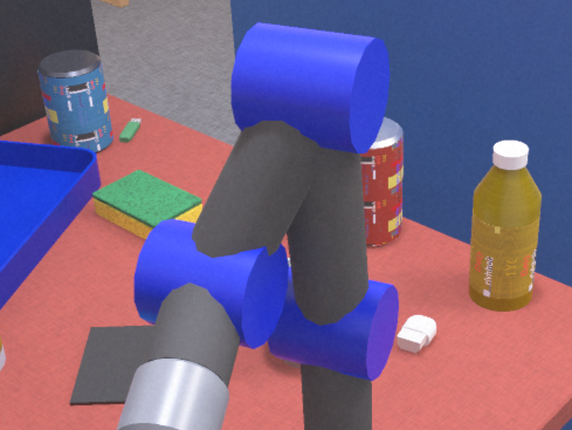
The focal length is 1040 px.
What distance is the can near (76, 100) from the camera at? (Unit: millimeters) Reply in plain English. Seen from the camera, the can near (76, 100) lies at a depth of 1223 millimetres.
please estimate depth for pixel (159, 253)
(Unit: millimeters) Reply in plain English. The camera is separated from pixel (159, 253) by 599 millimetres.
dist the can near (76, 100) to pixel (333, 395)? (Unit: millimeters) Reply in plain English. From the can near (76, 100) to pixel (333, 395) it is 644 millimetres.
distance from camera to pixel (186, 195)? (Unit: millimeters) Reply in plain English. Pixel (186, 195) is at a depth of 1124 millimetres.
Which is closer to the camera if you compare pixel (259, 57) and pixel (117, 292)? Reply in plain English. Checking pixel (259, 57) against pixel (117, 292), the one with less depth is pixel (259, 57).
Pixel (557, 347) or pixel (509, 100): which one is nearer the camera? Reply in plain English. Looking at pixel (557, 347) and pixel (509, 100), the camera sits closer to pixel (557, 347).
